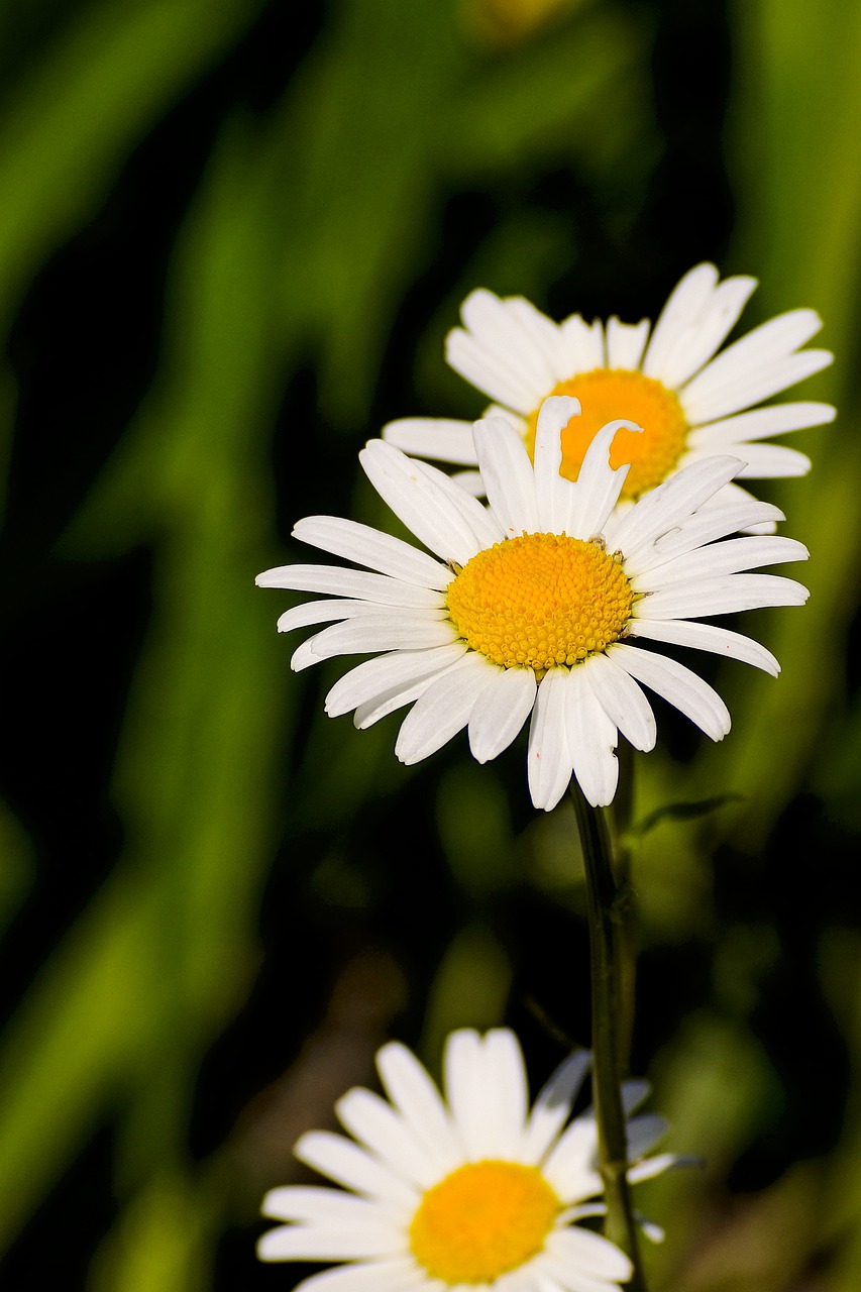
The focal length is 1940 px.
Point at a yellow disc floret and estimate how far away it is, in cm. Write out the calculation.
Position in the image: (541, 601)
Edge pixels: (449, 608), (632, 595)
Apparent span = √((632 − 449)² + (608 − 595)²) = 183 px
Actual span ≈ 1.7 cm
Distance = focal length × actual span ÷ apparent span = 1940 × 1.7 ÷ 183 = 18.0 cm
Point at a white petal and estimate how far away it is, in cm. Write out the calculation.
Position in the image: (350, 582)
Edge pixels: (257, 575), (438, 596)
Apparent span = √((438 − 257)² + (596 − 575)²) = 182 px
Actual span ≈ 1.7 cm
Distance = focal length × actual span ÷ apparent span = 1940 × 1.7 ÷ 182 = 18.1 cm
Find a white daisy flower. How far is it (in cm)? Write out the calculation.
Position in the image: (537, 601)
Edge pixels: (281, 621), (800, 585)
Apparent span = √((800 − 281)² + (621 − 585)²) = 520 px
Actual span ≈ 4.8 cm
Distance = focal length × actual span ÷ apparent span = 1940 × 4.8 ÷ 520 = 17.9 cm
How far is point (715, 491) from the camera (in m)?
0.178
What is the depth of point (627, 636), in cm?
17.9
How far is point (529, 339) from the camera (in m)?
0.223
